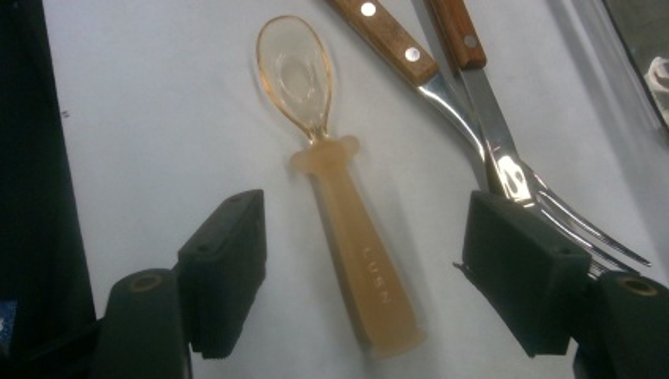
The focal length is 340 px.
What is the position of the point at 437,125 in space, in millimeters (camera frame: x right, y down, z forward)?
(44, -27, 146)

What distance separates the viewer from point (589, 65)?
155 millimetres

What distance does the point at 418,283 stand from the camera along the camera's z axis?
0.440 ft

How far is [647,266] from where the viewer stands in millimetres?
140

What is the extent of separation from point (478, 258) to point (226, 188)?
9.5cm

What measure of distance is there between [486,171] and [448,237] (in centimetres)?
3.1

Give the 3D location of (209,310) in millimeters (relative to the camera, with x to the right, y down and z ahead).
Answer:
(-25, 24, 68)

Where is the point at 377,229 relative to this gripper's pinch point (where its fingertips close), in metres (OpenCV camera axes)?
(0.009, 0.010, 0.025)

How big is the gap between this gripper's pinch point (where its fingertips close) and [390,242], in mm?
31

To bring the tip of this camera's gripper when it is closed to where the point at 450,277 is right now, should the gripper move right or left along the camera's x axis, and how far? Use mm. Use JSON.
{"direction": "right", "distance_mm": 37}

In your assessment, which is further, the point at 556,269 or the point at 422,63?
the point at 422,63

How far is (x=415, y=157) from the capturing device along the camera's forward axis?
0.469ft

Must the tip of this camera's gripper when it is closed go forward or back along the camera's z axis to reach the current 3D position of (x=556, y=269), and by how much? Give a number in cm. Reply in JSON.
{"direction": "back", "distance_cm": 4.7}

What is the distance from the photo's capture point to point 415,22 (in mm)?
154

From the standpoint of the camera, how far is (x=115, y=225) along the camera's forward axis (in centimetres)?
13.2

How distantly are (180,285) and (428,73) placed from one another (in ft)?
0.38

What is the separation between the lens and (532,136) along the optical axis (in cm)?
14.7

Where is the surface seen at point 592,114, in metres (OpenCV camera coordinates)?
(0.114, -0.033, 0.151)

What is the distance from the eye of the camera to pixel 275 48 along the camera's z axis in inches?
5.82

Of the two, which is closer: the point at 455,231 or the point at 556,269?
the point at 556,269

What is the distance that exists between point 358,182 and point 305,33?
0.229ft

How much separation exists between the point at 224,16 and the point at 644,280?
16.4 cm

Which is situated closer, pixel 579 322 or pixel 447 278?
pixel 579 322

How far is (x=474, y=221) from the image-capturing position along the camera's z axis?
95 mm

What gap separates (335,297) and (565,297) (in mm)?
82
